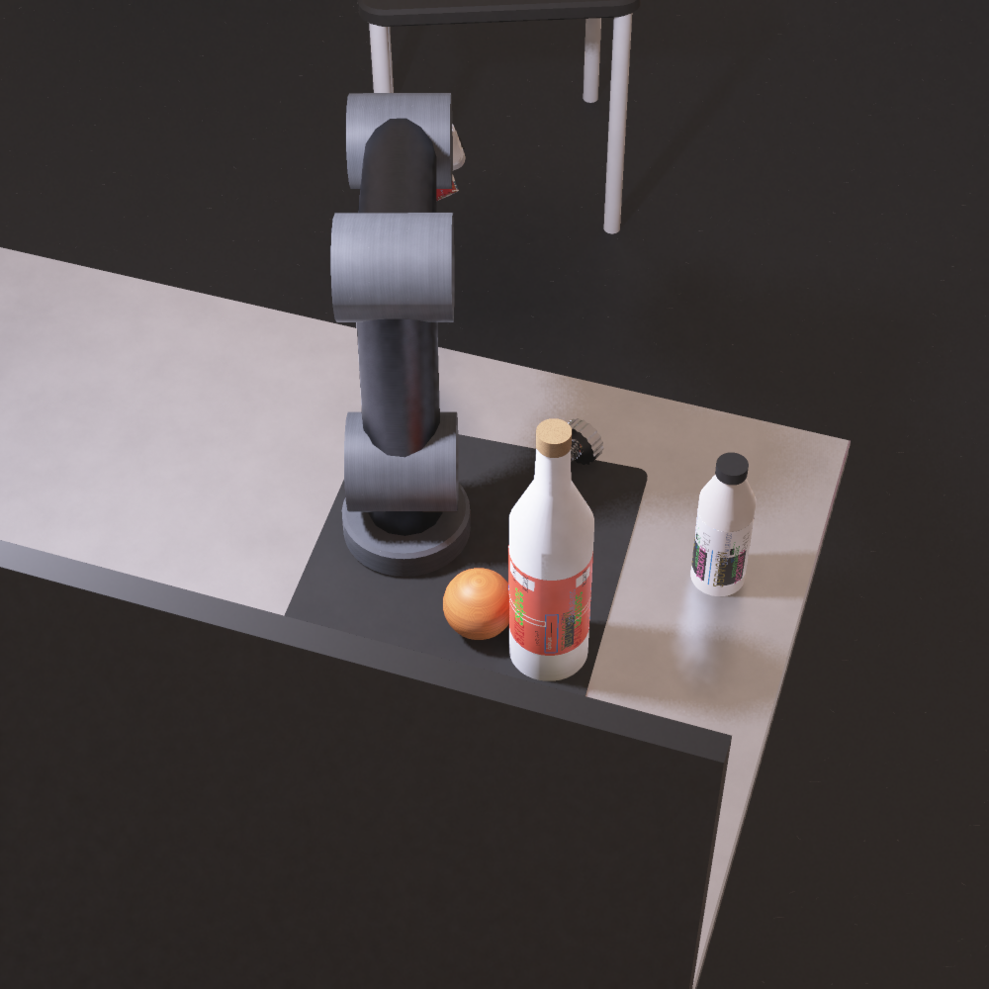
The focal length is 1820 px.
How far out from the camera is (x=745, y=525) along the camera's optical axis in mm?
1724

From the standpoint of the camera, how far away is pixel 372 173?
176.2cm

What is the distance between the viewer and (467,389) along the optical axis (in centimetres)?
199.4

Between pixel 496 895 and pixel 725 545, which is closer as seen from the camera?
pixel 496 895

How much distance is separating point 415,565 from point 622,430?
0.30 m

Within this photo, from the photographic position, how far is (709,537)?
68.41 inches

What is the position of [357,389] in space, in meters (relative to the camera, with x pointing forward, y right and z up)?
(1.996, -0.151, 0.116)

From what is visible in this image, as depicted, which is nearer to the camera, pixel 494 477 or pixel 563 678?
pixel 563 678

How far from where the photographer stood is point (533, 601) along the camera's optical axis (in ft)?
5.38

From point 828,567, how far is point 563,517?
113.1cm

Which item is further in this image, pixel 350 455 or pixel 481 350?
pixel 481 350

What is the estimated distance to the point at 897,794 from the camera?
7.742 ft

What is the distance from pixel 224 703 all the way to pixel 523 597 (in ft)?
1.68

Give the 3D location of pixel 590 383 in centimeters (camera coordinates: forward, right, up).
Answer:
(199.9, 10.6, 12.3)

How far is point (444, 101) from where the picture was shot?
1.88 metres

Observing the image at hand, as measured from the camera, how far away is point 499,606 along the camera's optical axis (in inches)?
67.55

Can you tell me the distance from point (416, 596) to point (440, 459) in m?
0.15
